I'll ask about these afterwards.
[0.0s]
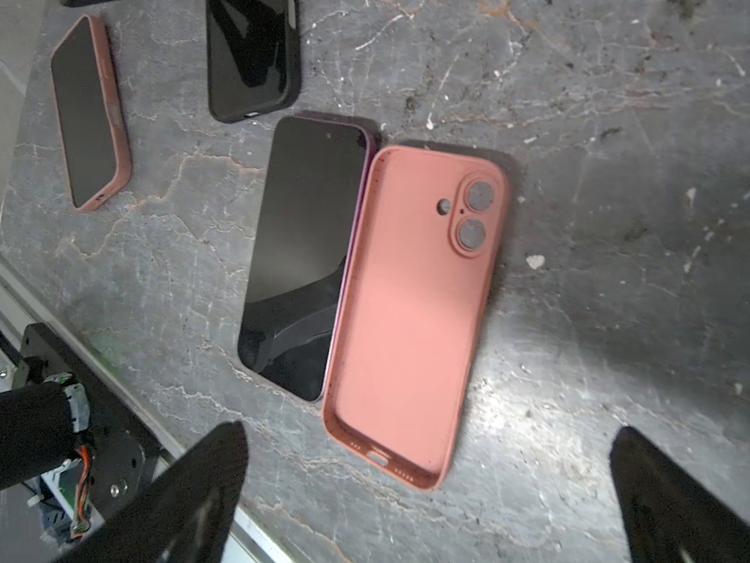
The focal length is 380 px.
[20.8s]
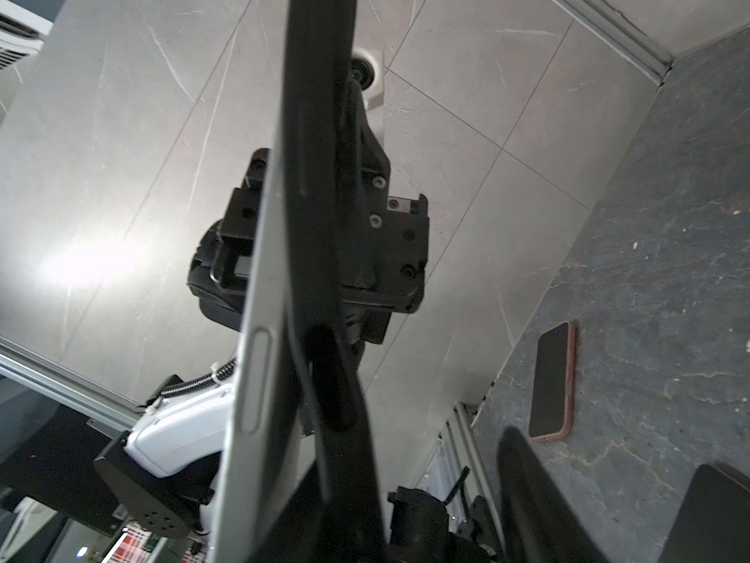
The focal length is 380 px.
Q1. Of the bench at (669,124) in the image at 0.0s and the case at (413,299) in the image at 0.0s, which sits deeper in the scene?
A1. the case

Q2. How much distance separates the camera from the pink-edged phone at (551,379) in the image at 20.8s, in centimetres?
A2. 51.3 cm

